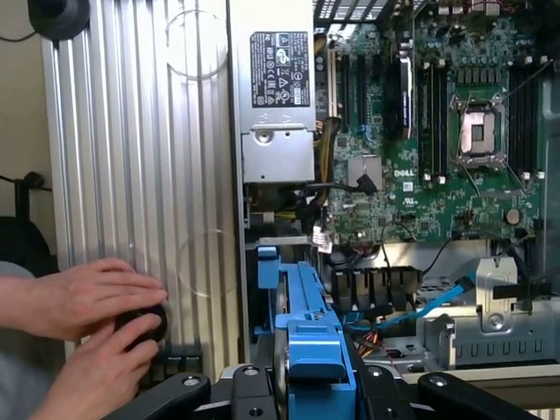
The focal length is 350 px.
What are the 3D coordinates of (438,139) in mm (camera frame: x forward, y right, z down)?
(457, 209, -92)

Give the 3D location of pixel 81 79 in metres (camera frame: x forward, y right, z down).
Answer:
(0.459, -0.264, -0.173)

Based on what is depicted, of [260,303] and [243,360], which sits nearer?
[243,360]

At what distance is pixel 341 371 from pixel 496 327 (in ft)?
1.285

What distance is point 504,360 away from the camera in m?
0.399

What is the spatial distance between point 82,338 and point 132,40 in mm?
389

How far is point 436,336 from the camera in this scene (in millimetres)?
366

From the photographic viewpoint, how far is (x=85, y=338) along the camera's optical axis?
18.09 inches

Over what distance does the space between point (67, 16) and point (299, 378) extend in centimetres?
53.7

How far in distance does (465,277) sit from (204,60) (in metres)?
0.412

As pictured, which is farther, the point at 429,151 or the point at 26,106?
the point at 26,106

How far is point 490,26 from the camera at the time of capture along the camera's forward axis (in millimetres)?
454

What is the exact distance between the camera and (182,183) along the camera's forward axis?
47.4 centimetres

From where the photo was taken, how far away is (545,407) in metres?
0.331

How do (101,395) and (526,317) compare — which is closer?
(101,395)

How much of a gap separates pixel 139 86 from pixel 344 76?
270 mm

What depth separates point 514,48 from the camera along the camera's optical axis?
0.461 m

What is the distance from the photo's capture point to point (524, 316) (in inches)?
15.63

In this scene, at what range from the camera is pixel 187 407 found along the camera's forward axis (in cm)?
8.9

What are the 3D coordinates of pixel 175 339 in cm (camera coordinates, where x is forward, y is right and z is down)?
(48.3, -14.6, 18.2)

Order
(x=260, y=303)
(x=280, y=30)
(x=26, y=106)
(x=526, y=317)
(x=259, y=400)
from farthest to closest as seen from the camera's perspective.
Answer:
(x=26, y=106)
(x=526, y=317)
(x=260, y=303)
(x=280, y=30)
(x=259, y=400)

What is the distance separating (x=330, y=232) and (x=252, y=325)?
163mm

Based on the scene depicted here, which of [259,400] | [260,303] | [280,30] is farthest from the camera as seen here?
[260,303]
